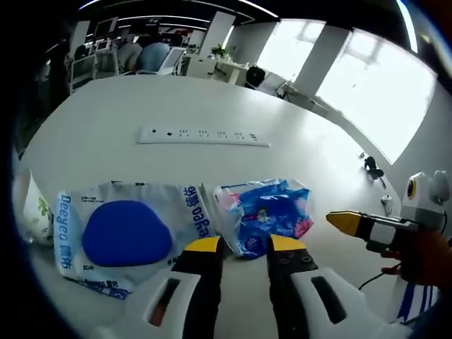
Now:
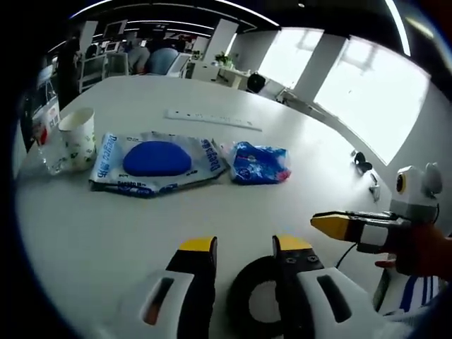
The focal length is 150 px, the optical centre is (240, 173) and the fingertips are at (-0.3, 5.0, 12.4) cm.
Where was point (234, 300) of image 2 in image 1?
out of view
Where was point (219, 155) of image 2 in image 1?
[214, 220]
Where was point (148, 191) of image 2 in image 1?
[124, 293]
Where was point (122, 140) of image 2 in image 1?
[77, 201]
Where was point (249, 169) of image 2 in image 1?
[259, 235]
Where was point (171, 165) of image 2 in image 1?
[144, 247]
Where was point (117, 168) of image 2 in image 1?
[79, 254]
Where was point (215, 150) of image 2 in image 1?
[206, 212]
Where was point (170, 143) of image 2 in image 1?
[138, 202]
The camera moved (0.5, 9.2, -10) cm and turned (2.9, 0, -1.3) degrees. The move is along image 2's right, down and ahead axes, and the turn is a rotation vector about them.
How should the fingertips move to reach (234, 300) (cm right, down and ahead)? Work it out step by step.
Match in image 1: out of view, so can't triangulate
Depth ≈ 11.6 cm
Right of the camera ≈ -0.6 cm
Down from the camera ≈ 13.3 cm
From the fingertips = (right, down, depth) - fingertips = (-0.6, 13.3, 11.6) - (-0.3, 5.0, 12.4) = (-0.3, 8.3, -0.8) cm
Between the fingers? no
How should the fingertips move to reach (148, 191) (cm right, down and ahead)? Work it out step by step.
Match in image 1: (124, 293)
Lens distortion: too large to triangulate
Depth ≈ 16.8 cm
Right of the camera ≈ -11.9 cm
Down from the camera ≈ 2.3 cm
From the fingertips = (right, down, depth) - fingertips = (-11.9, 2.3, 16.8) - (-0.3, 5.0, 12.4) = (-11.6, -2.7, 4.4) cm
Between the fingers? no
